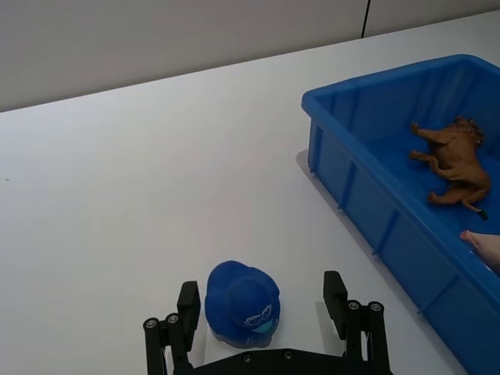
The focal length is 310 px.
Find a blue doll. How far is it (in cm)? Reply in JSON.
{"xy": [243, 304], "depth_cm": 15.4}
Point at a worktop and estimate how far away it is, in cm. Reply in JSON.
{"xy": [118, 195], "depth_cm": 27.0}
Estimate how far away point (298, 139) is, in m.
0.320
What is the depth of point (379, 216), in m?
0.201
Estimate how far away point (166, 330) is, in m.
0.154
